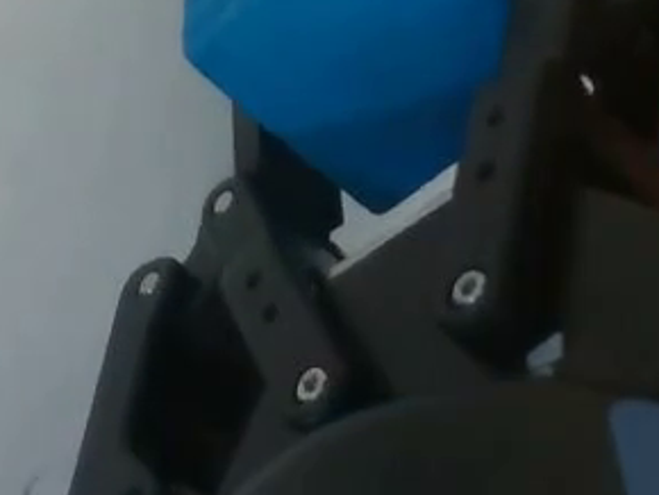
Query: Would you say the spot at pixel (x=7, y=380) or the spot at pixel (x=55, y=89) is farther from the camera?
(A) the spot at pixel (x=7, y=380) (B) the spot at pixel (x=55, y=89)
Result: (A)
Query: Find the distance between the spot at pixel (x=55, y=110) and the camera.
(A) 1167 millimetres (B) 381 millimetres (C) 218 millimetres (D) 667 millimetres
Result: (B)
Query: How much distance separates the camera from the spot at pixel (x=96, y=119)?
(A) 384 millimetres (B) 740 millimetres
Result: (A)
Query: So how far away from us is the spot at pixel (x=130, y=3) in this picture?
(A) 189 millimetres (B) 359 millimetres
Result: (B)
